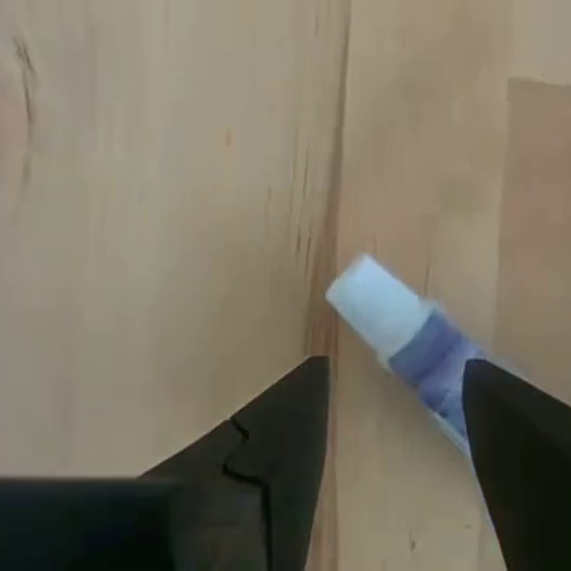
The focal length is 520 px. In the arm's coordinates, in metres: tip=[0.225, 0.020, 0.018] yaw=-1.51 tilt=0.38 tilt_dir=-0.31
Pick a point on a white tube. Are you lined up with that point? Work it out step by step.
White tube: pixel (403, 337)
Spot straight below the gripper: (394, 367)
Offset right in the picture ≈ 0.001 m
Offset up in the picture ≈ 0.007 m
Picture right, in the arm's axes = (cos(yaw), sin(yaw)) = (cos(-1.51), sin(-1.51)) = (0.061, -0.998)
Picture up, in the arm's axes = (-sin(yaw), cos(yaw)) = (0.998, 0.061)
Move = offset right · picture right + offset up · picture up = 0.001 · (0.061, -0.998) + 0.007 · (0.998, 0.061) = (0.007, -0.001) m
New position = tip + move = (0.225, 0.020) + (0.007, -0.001) = (0.232, 0.019) m
Length of the move = √(0.007² + (-0.001)²) = 0.007 m
Lined up (within 0.02 m)? 0.007 < 0.02, so yes
